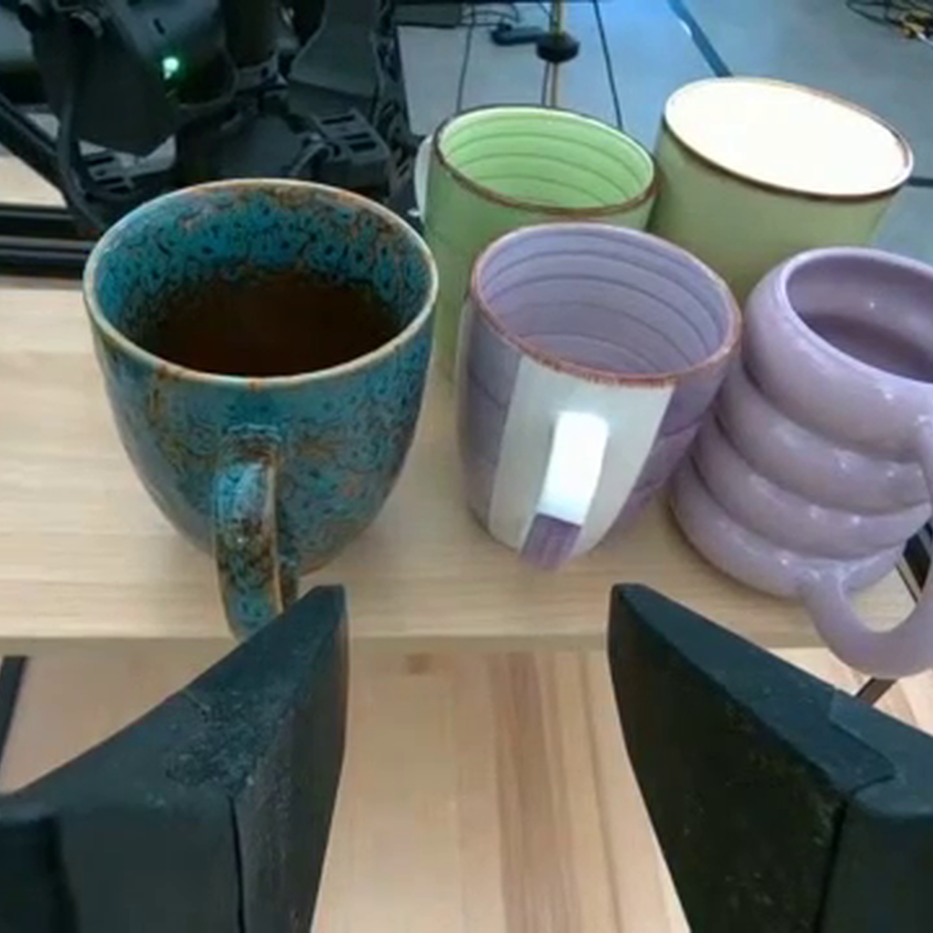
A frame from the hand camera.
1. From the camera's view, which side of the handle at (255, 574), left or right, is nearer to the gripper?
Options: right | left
right
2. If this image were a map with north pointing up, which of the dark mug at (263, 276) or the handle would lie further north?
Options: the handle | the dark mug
the dark mug
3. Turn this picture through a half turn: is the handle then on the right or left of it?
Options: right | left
right
